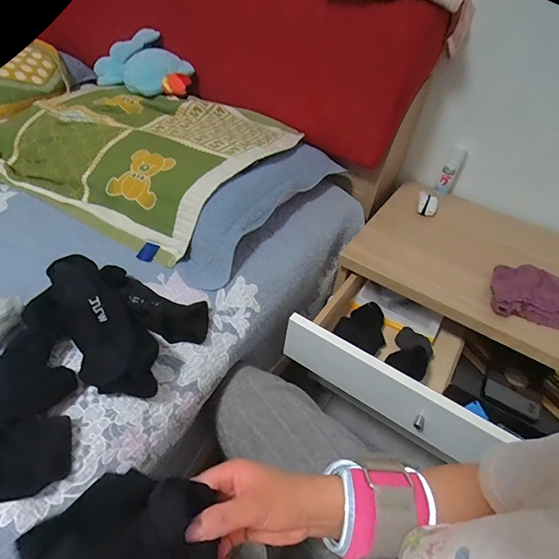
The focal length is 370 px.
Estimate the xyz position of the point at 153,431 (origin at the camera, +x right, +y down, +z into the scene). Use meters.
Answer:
(-0.152, 0.184, 0.444)

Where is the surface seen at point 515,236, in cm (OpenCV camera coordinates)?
(49.8, -9.1, 77.6)

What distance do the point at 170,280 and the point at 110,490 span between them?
35.6cm

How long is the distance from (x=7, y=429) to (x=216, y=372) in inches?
9.40

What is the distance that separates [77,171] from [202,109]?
0.928 feet

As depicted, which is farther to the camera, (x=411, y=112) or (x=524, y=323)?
(x=411, y=112)

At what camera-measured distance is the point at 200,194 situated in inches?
22.93

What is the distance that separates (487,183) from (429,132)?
0.219 meters

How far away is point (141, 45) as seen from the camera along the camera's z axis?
2.791ft

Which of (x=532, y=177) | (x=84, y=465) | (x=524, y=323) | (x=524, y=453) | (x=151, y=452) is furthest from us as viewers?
(x=532, y=177)

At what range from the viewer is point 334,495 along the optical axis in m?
0.324

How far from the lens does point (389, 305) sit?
755 millimetres

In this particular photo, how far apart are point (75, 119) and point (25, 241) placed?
0.274 metres

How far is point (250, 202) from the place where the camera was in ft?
2.045

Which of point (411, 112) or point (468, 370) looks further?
point (411, 112)

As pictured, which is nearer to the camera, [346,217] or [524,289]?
[524,289]

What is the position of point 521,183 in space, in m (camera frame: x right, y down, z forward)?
(0.651, -0.258, 0.990)

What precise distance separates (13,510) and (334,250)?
61.8cm

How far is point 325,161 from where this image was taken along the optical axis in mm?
800

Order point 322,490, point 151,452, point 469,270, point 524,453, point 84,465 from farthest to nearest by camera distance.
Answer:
point 469,270 → point 151,452 → point 84,465 → point 322,490 → point 524,453

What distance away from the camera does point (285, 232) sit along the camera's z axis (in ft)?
2.244

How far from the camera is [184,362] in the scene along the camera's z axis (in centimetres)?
49.6

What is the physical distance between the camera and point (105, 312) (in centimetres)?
47.5
